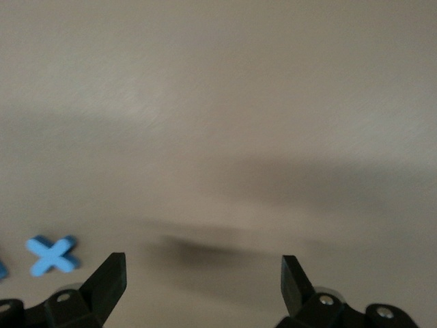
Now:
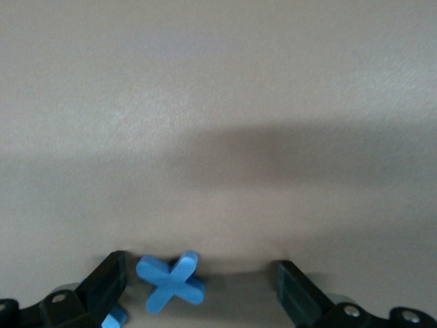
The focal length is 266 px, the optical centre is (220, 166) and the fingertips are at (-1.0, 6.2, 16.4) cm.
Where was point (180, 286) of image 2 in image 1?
[56, 258]
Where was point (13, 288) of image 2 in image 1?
out of view
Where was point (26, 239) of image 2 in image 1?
out of view
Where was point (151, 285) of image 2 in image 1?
[36, 256]
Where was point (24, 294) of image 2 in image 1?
out of view
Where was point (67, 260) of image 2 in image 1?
out of view
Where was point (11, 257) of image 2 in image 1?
out of view
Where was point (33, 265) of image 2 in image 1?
out of view
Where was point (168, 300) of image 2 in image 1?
[49, 268]
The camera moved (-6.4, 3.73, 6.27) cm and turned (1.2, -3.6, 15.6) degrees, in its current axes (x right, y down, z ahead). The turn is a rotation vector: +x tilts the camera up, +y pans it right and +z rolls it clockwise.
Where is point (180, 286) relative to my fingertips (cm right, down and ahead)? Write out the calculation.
Match in image 1: (56, 258)
Lens distortion: small
Corrected for the turn = (56, 258) rotated by (-1.2, 3.6, -15.6) degrees = (107, 299)
Parallax in x = 107 − 180 = -73 px
Pixels from centre = 107 − 220 = -113 px
Depth = (focal length × move right − pixels from centre × move ahead) ÷ parallax = (266 × (-6.4) − (-113) × 6.27) ÷ (-73) = (-1702.4 − (-708.51)) ÷ (-73) = -993.89 ÷ (-73) = 13.6 cm
Right of the camera = (x − centre x) × depth ÷ focal length = (180 − 220) × 13.6 ÷ 266 = -2.0 cm
Down from the camera = (y − centre y) × depth ÷ focal length = (286 − 166) × 13.6 ÷ 266 = 6.1 cm
Offset = (right, down, depth) − fingertips = (-2.0, 6.1, 13.6) − (-1.0, 6.2, 16.4) = (-1.0, -0.1, -2.8) cm
If I closed now, would that point be between the fingertips? maybe
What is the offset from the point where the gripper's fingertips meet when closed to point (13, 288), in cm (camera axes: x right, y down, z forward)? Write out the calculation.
Match in image 1: out of view, so can't triangulate
Estimated depth ≈ 15.1 cm
Right of the camera ≈ -11.9 cm
Down from the camera ≈ 7.0 cm
Offset = (right, down, depth) − fingertips = (-11.9, 7.0, 15.1) − (-1.0, 6.2, 16.4) = (-10.9, 0.8, -1.3) cm
If I closed now, would that point be between the fingertips? no
